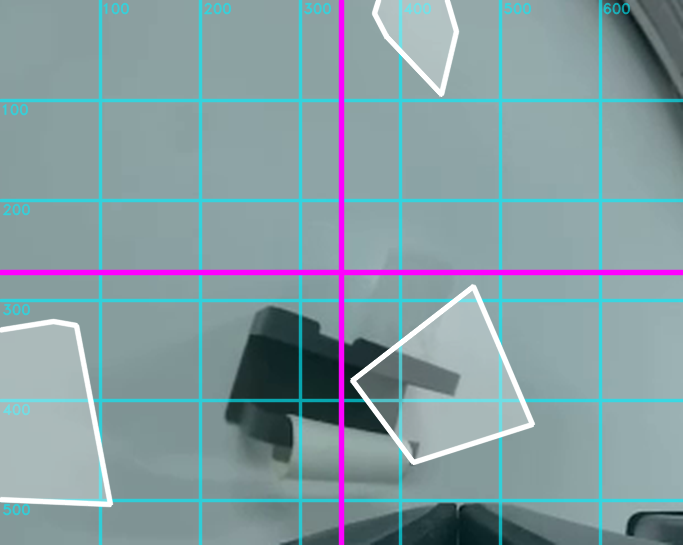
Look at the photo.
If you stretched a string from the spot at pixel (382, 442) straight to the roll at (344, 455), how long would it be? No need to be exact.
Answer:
roughly 4 cm
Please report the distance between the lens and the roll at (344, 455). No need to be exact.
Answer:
roughly 21 cm
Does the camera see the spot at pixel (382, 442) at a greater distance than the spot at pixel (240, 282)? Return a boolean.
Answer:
false
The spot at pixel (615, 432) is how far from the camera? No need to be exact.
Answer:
roughly 50 cm
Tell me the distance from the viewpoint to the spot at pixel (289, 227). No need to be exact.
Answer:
roughly 33 cm
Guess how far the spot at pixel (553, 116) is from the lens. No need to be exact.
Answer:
roughly 53 cm
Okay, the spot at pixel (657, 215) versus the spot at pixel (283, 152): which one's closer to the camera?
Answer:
the spot at pixel (283, 152)
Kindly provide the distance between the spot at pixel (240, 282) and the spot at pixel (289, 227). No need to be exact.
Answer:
roughly 7 cm
